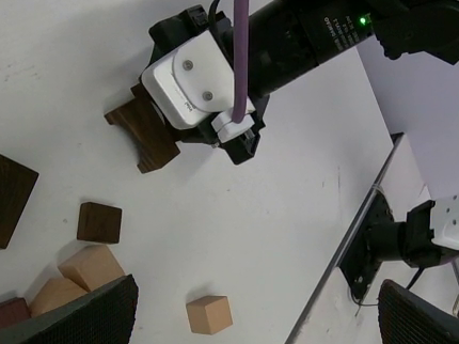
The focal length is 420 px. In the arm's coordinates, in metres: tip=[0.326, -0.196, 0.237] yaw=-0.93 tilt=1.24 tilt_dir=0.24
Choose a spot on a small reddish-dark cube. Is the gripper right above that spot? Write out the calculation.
Small reddish-dark cube: pixel (11, 312)
Where the gripper would land: (26, 295)
Error right in the image ≈ -0.013 m
Error up in the image ≈ -0.012 m
Image right, in the arm's axes = (cos(yaw), sin(yaw)) = (cos(-0.93), sin(-0.93)) = (0.598, -0.802)
Image up, in the arm's axes = (-sin(yaw), cos(yaw)) = (0.802, 0.598)
Move = error right · image right + error up · image up = -0.013 · (0.598, -0.802) + (-0.012) · (0.802, 0.598) = (-0.017, 0.003) m
Goal = tip + move = (0.326, -0.196) + (-0.017, 0.003) = (0.309, -0.193) m
Distance to move = √((-0.017)² + 0.003²) = 0.017 m
Lined up (within 0.02 m)? 0.017 < 0.02, so yes
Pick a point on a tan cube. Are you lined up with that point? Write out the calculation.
Tan cube: pixel (210, 317)
Where the gripper would land: (26, 295)
Error right in the image ≈ 0.154 m
Error up in the image ≈ -0.015 m
Image right, in the arm's axes = (cos(yaw), sin(yaw)) = (cos(-0.93), sin(-0.93)) = (0.598, -0.802)
Image up, in the arm's axes = (-sin(yaw), cos(yaw)) = (0.802, 0.598)
Move = error right · image right + error up · image up = 0.154 · (0.598, -0.802) + (-0.015) · (0.802, 0.598) = (0.080, -0.132) m
Goal = tip + move = (0.326, -0.196) + (0.080, -0.132) = (0.406, -0.328) m
Distance to move = √(0.080² + (-0.132)²) = 0.154 m
Lined up (within 0.02 m)? 0.154 ≥ 0.02, so no
